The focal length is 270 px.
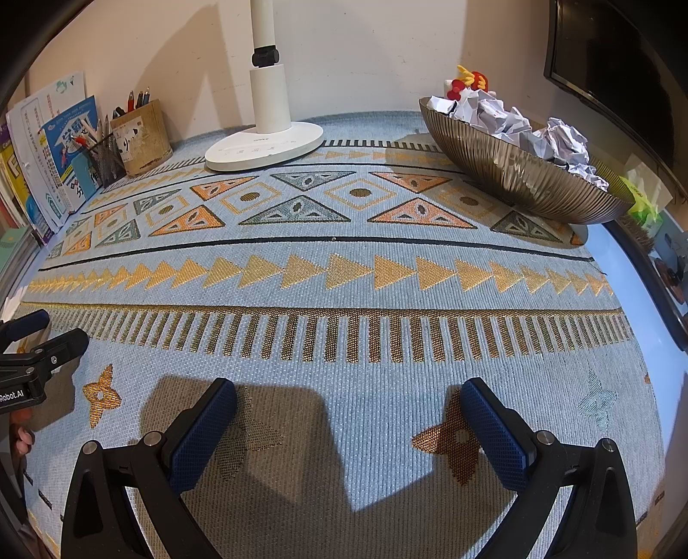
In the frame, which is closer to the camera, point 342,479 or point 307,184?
point 342,479

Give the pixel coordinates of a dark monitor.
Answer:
(624,73)

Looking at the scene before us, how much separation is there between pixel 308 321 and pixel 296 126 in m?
0.376

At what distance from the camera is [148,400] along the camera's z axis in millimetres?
118

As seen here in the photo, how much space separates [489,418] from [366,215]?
0.620ft

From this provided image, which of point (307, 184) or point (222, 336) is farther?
point (307, 184)

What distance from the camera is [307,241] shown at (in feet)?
0.662

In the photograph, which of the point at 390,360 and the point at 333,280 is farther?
the point at 333,280

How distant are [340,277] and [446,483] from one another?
13.7 cm

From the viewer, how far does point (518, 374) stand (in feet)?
0.419

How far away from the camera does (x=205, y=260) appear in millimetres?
191

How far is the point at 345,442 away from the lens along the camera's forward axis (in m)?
0.111

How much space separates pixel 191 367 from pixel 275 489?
3.26 inches

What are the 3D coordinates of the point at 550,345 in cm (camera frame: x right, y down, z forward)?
(13.5, 2.9, 13.8)

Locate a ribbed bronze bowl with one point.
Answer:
(516, 176)

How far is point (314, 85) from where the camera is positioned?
0.344 meters

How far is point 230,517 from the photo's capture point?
83 mm

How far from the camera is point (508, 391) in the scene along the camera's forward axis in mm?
122

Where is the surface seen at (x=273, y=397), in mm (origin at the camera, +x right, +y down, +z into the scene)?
(-37, 47, 125)
